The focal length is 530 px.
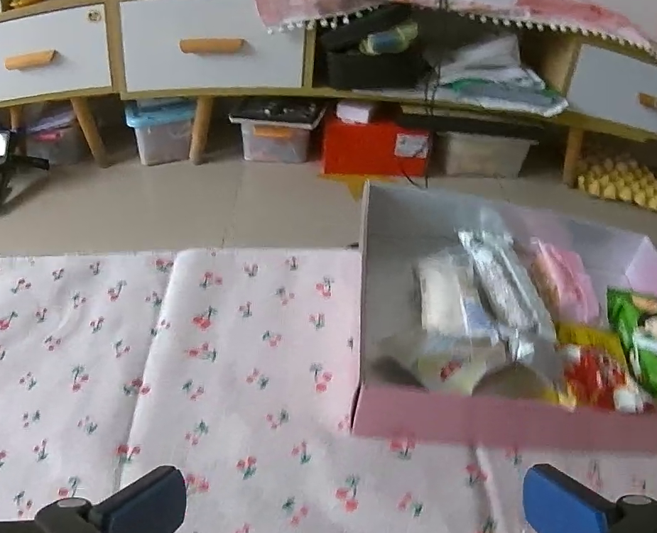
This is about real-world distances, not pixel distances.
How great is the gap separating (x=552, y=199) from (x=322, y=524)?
1084 millimetres

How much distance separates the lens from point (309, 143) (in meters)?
1.191

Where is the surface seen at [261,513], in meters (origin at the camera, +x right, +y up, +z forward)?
(-0.035, -0.121, 0.241)

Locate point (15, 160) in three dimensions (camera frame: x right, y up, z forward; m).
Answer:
(-0.700, 0.261, 1.025)

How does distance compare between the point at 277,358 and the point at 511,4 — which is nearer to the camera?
the point at 277,358

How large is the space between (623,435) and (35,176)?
4.125 feet

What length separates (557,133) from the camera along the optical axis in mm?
1203

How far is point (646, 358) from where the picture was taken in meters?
0.299

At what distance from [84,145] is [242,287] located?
0.955m

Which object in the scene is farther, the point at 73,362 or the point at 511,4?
the point at 511,4

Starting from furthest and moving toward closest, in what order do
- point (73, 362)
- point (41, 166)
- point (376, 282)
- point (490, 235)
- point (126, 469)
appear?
point (41, 166), point (490, 235), point (376, 282), point (73, 362), point (126, 469)

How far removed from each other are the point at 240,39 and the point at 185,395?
0.832m

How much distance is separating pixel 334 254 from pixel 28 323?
0.233m

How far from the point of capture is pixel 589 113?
1037mm

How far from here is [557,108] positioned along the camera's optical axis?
3.269 ft

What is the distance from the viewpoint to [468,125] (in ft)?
3.536

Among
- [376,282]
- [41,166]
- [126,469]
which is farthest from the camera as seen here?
[41,166]

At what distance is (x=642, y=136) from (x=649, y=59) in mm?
199

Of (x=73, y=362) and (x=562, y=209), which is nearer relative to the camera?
(x=73, y=362)

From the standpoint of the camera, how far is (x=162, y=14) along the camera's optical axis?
898mm

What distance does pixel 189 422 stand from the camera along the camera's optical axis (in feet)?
0.918

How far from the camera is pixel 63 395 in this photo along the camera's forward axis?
0.287 metres

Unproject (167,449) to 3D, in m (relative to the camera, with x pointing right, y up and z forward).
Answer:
(-0.088, -0.097, 0.266)
